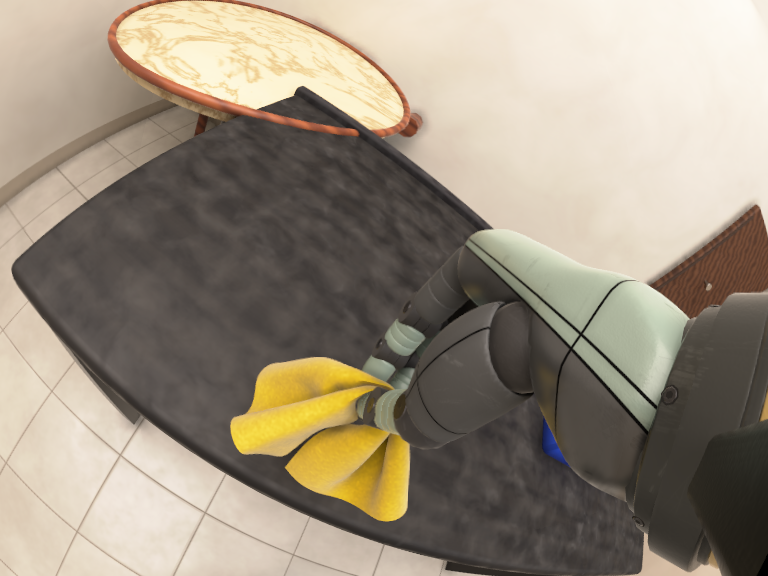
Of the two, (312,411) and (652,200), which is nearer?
(312,411)

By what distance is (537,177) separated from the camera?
4.212 ft

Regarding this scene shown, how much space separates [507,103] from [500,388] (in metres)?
1.375

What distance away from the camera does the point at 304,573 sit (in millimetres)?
731

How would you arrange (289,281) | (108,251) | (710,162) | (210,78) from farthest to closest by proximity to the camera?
(710,162) → (210,78) → (289,281) → (108,251)

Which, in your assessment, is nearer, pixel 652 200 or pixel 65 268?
pixel 65 268

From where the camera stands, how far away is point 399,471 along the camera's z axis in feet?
0.613

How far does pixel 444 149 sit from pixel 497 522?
136.6 centimetres

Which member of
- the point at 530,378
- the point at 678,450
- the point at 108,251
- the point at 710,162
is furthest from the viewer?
the point at 710,162

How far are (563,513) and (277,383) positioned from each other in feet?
1.810

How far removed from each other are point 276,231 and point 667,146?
1558 millimetres

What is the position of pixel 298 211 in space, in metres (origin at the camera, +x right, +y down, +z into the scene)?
(-0.125, -0.112, 0.461)

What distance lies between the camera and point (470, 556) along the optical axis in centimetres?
30.7

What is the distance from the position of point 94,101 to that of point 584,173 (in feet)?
7.155

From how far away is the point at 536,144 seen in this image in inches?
46.90

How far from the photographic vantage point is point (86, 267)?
0.246 metres

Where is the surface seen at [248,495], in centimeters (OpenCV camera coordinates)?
(-41.2, 63.1, 80.1)

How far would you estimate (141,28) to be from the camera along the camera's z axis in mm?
496

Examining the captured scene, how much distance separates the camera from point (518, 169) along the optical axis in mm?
1292

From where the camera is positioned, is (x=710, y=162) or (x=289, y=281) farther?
(x=710, y=162)

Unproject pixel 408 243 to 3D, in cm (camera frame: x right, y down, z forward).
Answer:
(4.3, -7.7, 56.5)

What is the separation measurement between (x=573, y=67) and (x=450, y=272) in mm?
1344

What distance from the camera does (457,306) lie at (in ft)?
0.548
